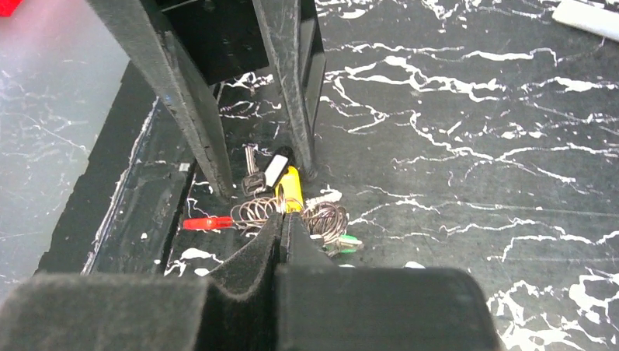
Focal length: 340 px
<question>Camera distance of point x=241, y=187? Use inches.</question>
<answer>About 12.2in.</answer>
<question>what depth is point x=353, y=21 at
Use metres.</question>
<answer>About 0.388m.</answer>
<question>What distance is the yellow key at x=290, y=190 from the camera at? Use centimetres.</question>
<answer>About 28.2cm.</answer>
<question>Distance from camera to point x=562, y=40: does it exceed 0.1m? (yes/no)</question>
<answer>Yes.</answer>
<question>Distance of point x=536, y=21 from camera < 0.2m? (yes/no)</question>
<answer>No.</answer>
